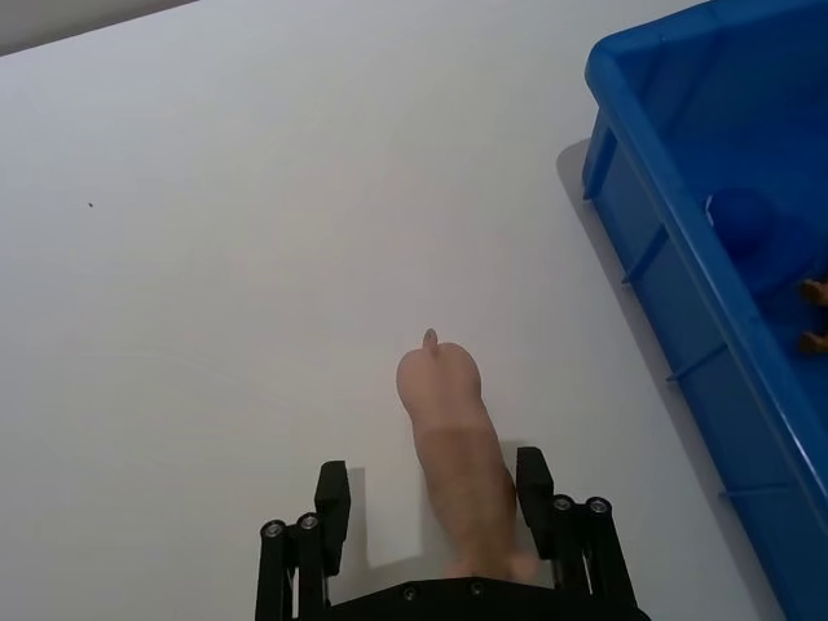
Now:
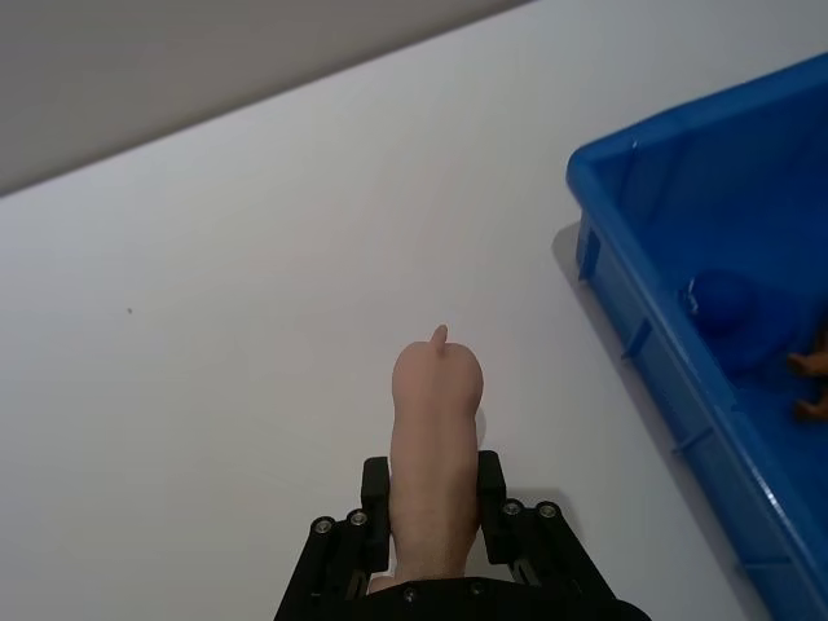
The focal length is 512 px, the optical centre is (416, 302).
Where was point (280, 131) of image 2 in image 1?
[264, 20]
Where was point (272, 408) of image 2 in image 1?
[245, 317]
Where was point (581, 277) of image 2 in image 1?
[586, 196]
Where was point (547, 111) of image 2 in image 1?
[561, 17]
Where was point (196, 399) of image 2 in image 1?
[162, 304]
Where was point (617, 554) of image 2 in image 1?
[603, 480]
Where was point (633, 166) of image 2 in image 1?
[659, 66]
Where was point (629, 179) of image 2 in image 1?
[652, 82]
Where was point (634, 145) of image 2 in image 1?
[664, 38]
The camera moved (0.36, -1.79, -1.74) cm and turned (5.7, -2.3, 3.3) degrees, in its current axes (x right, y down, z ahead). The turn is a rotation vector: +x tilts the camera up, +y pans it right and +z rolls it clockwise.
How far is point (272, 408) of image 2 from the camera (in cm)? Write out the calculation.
In image 1: (245, 317)
Lens distortion: small
Corrected for the turn = (245, 317) rotated by (-5.7, 2.3, -3.3) degrees = (269, 377)
Parallax in y = 377 - 408 = -31 px
Pixels from centre = 377 - 302 = 75 px
Depth = (focal length × move down - pixels from centre × move ahead) / parallax = (512 × (-1.79) - 75 × (-1.74)) / (-31) = (-916.48 - (-130.5)) / (-31) = -785.98 / (-31) = 25.4 cm
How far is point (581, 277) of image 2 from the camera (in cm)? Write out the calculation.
In image 1: (586, 196)
Lens distortion: small
Corrected for the turn = (586, 196) rotated by (-5.7, 2.3, -3.3) degrees = (601, 237)
Parallax in y = 237 - 277 = -40 px
Pixels from centre = 237 - 302 = -65 px
Depth = (focal length × move down - pixels from centre × move ahead) / parallax = (512 × (-1.79) - (-65) × (-1.74)) / (-40) = (-916.48 - 113.1) / (-40) = -1029.58 / (-40) = 25.7 cm
